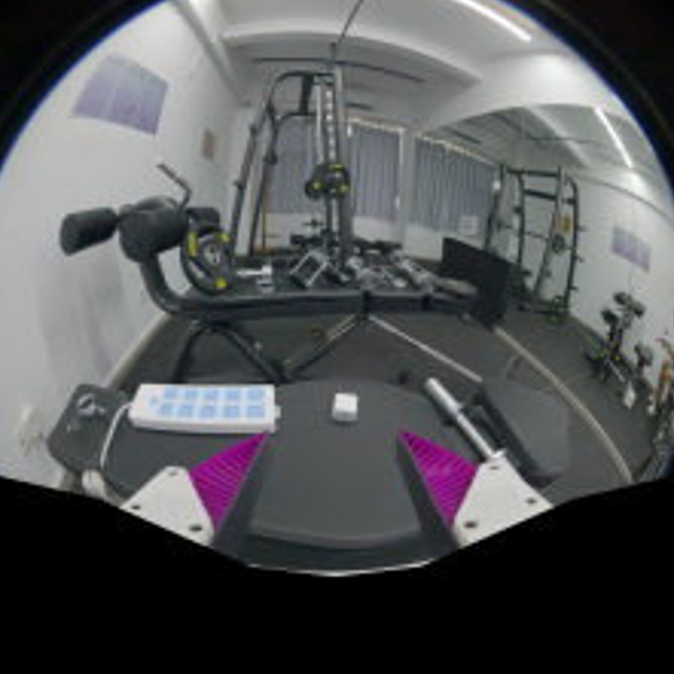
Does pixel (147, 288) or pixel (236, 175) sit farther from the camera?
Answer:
pixel (236, 175)
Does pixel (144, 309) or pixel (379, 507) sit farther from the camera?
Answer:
pixel (144, 309)
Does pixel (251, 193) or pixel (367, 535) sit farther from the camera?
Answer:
pixel (251, 193)
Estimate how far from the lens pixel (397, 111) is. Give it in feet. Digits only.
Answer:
10.5
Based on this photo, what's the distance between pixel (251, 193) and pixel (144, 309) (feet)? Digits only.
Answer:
9.6
